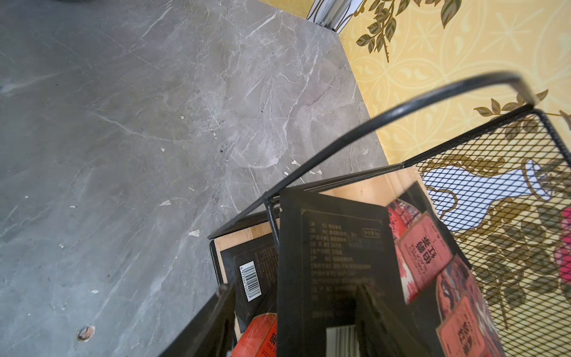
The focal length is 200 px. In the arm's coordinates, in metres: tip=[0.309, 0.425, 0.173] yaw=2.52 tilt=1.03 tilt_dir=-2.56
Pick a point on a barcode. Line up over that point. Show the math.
Barcode: pixel (250, 278)
Where the gripper would land: (292, 293)
Offset right in the image ≈ 0.030 m, ignoring height (the point only appears left of the landing spot because of the viewpoint)
Offset up in the image ≈ 0.011 m
Image right, in the arm's axes = (cos(yaw), sin(yaw)) = (cos(2.52), sin(2.52)) = (-0.813, 0.582)
Image up, in the arm's axes = (-sin(yaw), cos(yaw)) = (-0.582, -0.813)
Move = offset right × image right + offset up × image up = 0.030 × (-0.813, 0.582) + 0.011 × (-0.582, -0.813) = (-0.031, 0.009) m
Goal = tip + move = (0.309, 0.425) + (-0.031, 0.009) = (0.278, 0.434) m
Distance to move = √((-0.031)² + 0.009²) = 0.032 m
Lined up to begin with (within 0.02 m)? 0.032 ≥ 0.02, so no
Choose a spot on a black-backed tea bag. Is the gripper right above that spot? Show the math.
Black-backed tea bag: pixel (333, 253)
Where the gripper would land: (292, 293)
Offset right in the image ≈ 0.017 m
Offset up in the image ≈ 0.017 m
Image right, in the arm's axes = (cos(yaw), sin(yaw)) = (cos(2.52), sin(2.52)) = (-0.813, 0.582)
Image up, in the arm's axes = (-sin(yaw), cos(yaw)) = (-0.582, -0.813)
Move = offset right × image right + offset up × image up = 0.017 × (-0.813, 0.582) + 0.017 × (-0.582, -0.813) = (-0.024, -0.004) m
Goal = tip + move = (0.309, 0.425) + (-0.024, -0.004) = (0.285, 0.421) m
Distance to move = √((-0.024)² + (-0.004)²) = 0.024 m
Lined up (within 0.02 m)? 0.024 ≥ 0.02, so no
